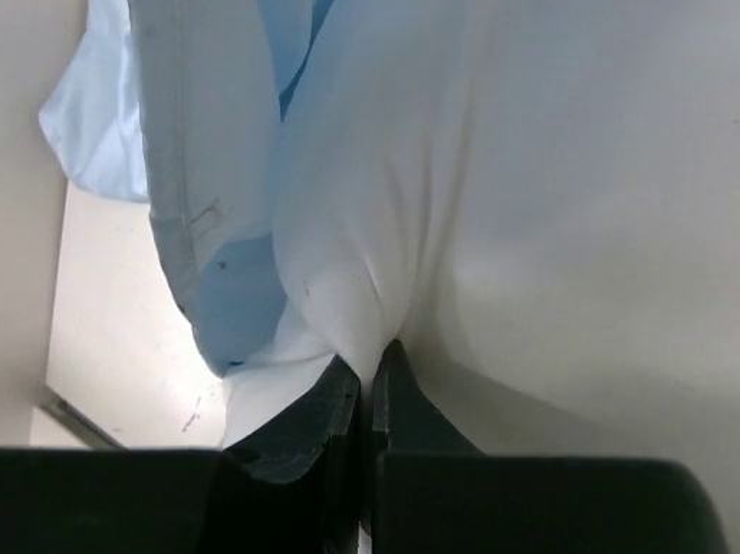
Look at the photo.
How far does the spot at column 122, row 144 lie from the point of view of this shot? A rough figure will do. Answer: 20 in
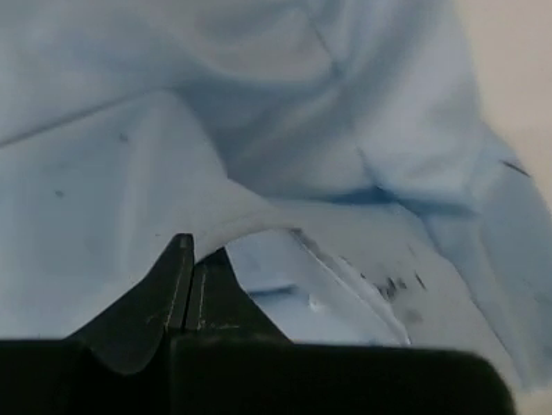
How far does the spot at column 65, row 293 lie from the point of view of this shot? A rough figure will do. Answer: 9 in
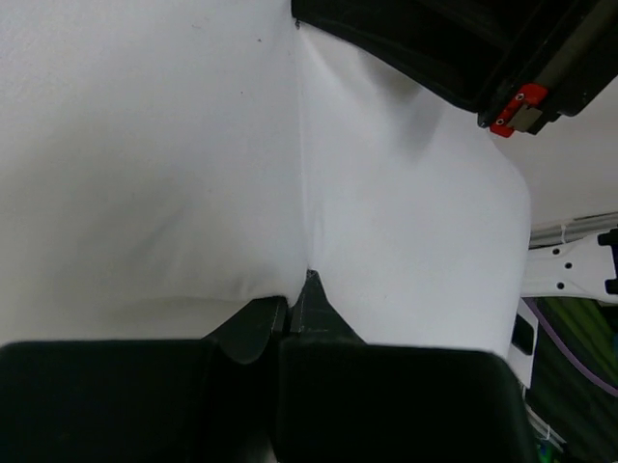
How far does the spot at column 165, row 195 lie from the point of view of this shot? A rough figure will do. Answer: 6 in
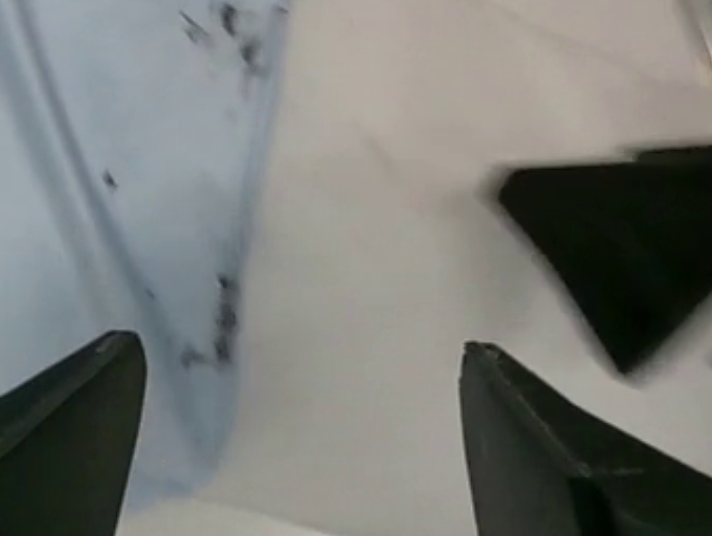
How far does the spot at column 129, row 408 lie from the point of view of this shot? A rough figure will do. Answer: 6 in
